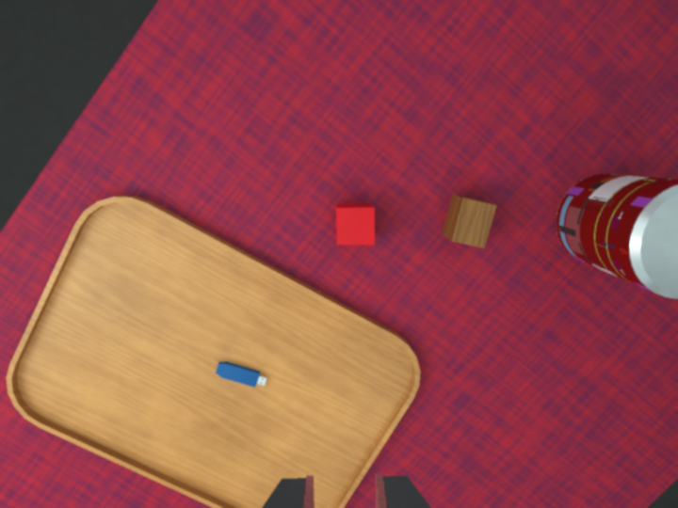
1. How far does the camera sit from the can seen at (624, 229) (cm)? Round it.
31 centimetres
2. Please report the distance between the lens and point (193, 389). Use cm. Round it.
43 centimetres
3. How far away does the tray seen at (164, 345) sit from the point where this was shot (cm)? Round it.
42 centimetres
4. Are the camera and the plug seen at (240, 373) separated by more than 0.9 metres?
no
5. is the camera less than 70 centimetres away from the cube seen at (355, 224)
yes
